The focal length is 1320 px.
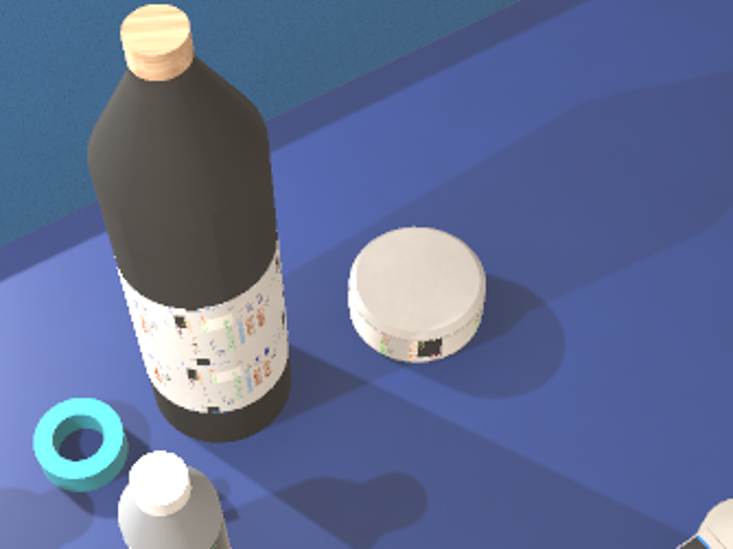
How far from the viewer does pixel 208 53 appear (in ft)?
3.42

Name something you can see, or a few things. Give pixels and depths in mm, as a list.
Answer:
- bottle (176,534): 662 mm

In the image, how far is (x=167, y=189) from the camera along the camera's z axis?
1.979 ft

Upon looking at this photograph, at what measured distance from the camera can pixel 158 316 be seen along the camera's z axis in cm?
68.8

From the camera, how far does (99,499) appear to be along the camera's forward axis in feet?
2.57

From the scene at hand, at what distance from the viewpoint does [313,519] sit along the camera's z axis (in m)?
0.78

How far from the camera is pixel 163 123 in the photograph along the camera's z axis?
0.59 m

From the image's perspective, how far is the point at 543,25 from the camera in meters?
0.99

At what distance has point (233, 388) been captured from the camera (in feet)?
2.46
